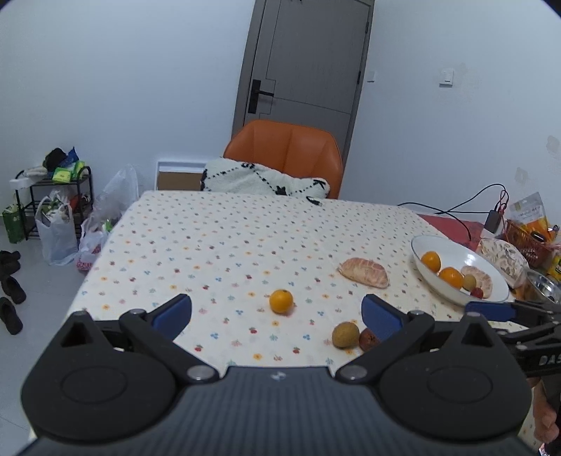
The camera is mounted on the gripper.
Report the depth value at the small yellow-brown round fruit located at (281, 301). (in centimeters)
Answer:
26.5 cm
Does the small yellow-brown round fruit located at (281, 301) measure less than 1 cm from side to side? (yes/no)
Answer:
no
